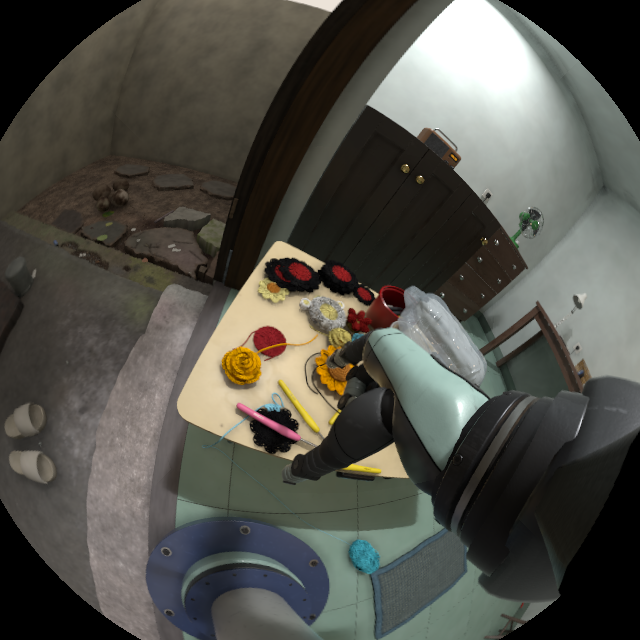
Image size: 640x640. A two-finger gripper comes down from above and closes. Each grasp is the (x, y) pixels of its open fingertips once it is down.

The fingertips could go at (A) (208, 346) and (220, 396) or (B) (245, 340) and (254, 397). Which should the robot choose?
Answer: B

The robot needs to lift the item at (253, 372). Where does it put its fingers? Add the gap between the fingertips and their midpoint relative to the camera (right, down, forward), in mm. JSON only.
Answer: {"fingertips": [[215, 355], [267, 378]], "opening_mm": 81, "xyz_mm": [-110, 67, 292]}

